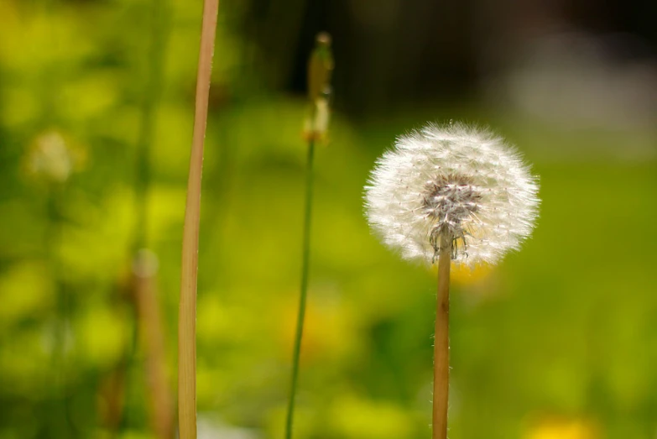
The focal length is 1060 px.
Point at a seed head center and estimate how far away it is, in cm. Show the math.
Pixel: (450, 207)
Edge pixels: (436, 254), (456, 174)
Apparent span = √((456 - 436)² + (254 - 174)²) = 82 px
Physical span ≈ 2.0 cm
Distance from the camera = focal length × physical span / apparent span = 1060 × 2.0 / 82 = 25.9 cm
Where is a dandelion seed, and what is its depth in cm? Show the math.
Pixel: (451, 195)
Edge pixels: (366, 190), (537, 200)
Apparent span = √((537 - 366)² + (200 - 190)²) = 171 px
Physical span ≈ 4.2 cm
Distance from the camera = focal length × physical span / apparent span = 1060 × 4.2 / 171 = 26.0 cm
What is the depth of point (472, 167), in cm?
26.1
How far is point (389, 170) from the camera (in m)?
0.262
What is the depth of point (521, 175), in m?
0.260
